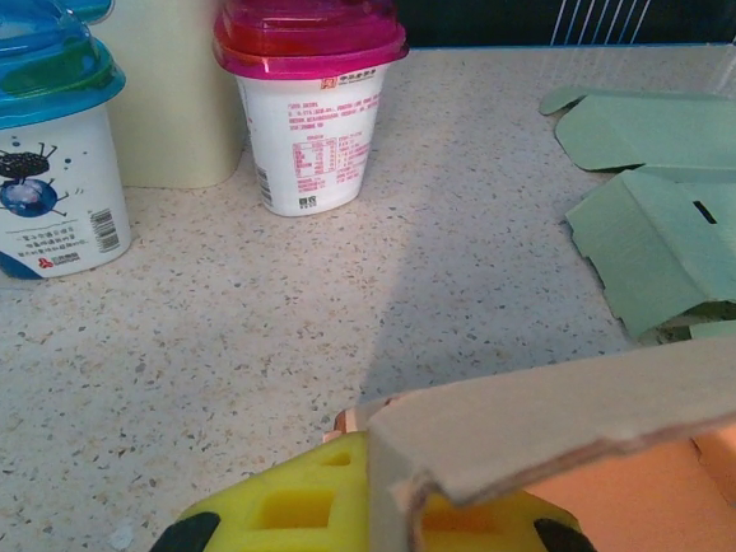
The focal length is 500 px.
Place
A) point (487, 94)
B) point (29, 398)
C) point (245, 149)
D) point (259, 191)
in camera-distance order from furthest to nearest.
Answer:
point (487, 94) → point (245, 149) → point (259, 191) → point (29, 398)

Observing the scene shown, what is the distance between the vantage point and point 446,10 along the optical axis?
1.745 feet

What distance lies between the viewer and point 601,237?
11.20 inches

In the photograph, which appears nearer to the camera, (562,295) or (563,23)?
(562,295)

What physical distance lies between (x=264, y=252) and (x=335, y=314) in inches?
2.35

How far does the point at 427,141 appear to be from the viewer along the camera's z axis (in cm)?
37.6

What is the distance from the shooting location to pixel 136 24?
0.791 feet

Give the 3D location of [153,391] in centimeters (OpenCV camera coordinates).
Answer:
(-9.1, 4.9, 21.0)

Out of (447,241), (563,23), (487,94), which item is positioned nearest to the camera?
(447,241)

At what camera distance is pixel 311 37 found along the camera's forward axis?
0.732ft

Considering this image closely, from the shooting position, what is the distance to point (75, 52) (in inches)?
7.98

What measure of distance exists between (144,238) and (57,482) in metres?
0.138

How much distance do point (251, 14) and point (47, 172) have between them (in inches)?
4.34

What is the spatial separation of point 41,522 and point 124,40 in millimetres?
217

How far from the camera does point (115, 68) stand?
0.213 m

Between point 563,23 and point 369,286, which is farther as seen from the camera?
point 563,23

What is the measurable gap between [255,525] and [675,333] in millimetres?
259

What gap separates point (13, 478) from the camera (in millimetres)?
180

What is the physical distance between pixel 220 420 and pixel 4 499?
7.8 centimetres

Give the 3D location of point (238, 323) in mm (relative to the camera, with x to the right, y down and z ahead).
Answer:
(-62, 23, 240)

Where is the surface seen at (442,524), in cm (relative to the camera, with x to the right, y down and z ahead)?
(1.0, 3.3, 6.4)

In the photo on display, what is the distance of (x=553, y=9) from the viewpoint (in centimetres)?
55.9

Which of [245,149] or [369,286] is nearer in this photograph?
[369,286]
